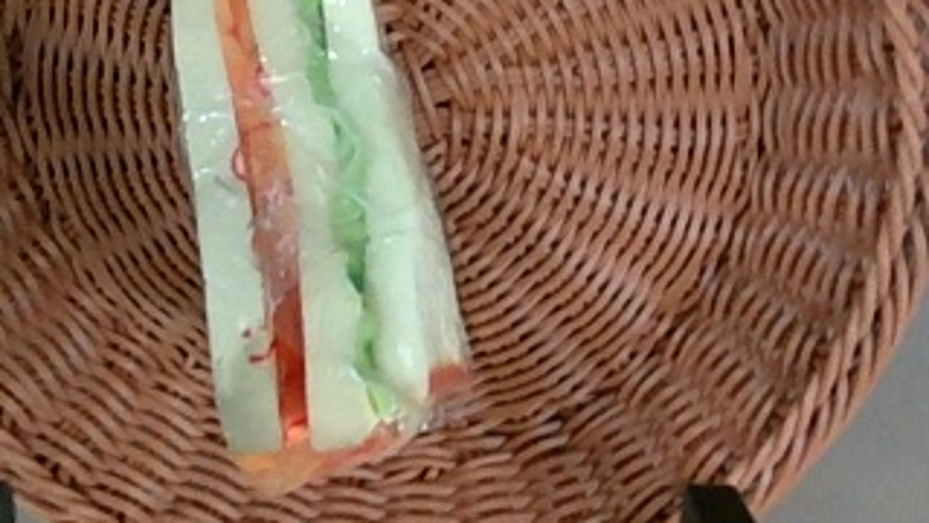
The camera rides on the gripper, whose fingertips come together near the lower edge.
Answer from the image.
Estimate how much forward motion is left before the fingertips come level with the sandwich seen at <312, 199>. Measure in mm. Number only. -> 88
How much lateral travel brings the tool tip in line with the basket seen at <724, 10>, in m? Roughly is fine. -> right 0.09
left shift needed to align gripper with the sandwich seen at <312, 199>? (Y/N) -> Y.
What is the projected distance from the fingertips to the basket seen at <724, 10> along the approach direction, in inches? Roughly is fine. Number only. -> 6
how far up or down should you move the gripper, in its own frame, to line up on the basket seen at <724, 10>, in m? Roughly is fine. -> up 0.06
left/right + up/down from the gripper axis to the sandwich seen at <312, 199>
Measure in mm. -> left 15, then up 25
